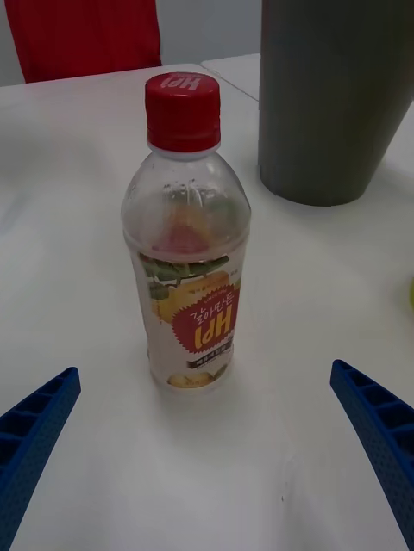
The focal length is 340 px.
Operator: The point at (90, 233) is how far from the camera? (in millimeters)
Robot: 393
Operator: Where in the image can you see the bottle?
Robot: (185, 237)
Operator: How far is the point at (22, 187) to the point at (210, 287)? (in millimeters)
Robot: 396
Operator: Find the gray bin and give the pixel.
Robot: (331, 95)
